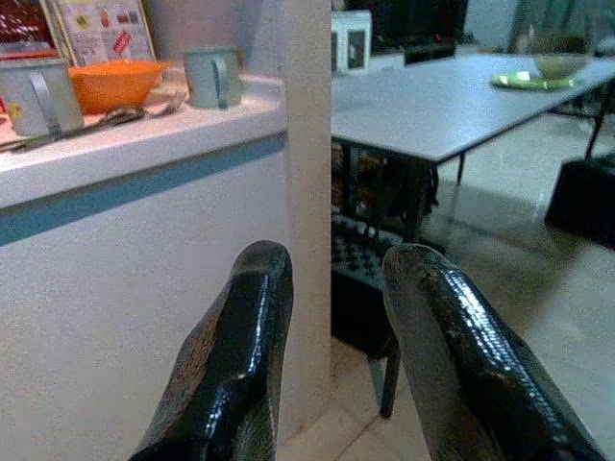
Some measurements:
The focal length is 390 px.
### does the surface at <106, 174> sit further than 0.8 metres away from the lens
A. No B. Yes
A

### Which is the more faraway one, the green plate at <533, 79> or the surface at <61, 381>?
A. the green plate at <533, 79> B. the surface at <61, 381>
A

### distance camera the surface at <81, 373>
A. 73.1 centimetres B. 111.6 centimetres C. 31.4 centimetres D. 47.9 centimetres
D

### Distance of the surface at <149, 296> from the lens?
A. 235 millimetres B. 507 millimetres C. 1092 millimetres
B

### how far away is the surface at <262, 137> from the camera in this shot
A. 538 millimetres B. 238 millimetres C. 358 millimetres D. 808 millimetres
A

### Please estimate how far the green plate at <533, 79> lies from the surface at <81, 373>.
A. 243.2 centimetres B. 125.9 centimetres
B

